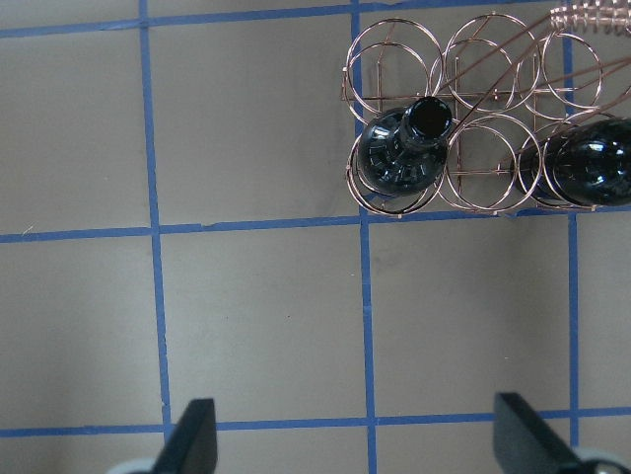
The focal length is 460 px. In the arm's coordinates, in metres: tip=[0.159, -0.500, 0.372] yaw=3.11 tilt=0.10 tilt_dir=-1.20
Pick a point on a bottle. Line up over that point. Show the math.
Bottle: at (421, 123)
Spot straight below the gripper: (342, 286)
Offset right in the picture ≈ 0.046 m
Offset up in the picture ≈ 0.125 m
Picture right, in the arm's axes = (cos(yaw), sin(yaw)) = (cos(3.11), sin(3.11)) = (-1.000, 0.032)
Picture up, in the arm's axes = (-sin(yaw), cos(yaw)) = (-0.032, -1.000)
Move = offset right × picture right + offset up × picture up = 0.046 × (-1.000, 0.032) + 0.125 × (-0.032, -1.000) = (-0.050, -0.124) m
New position = tip + move = (0.159, -0.500) + (-0.050, -0.124) = (0.109, -0.624) m
Length of the move = √((-0.050)² + (-0.124)²) = 0.134 m
Lined up to begin with (within 0.02 m)? 0.134 ≥ 0.02, so no
